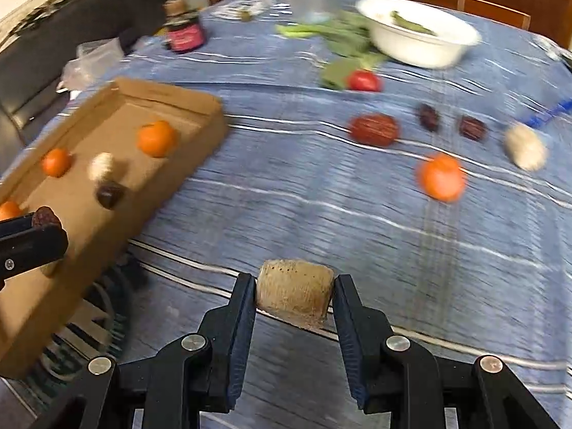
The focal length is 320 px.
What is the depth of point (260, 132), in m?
0.284
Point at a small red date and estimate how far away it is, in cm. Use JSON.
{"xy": [377, 130], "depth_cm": 24.3}
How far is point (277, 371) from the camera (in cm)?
15.6
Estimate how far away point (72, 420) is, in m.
0.046
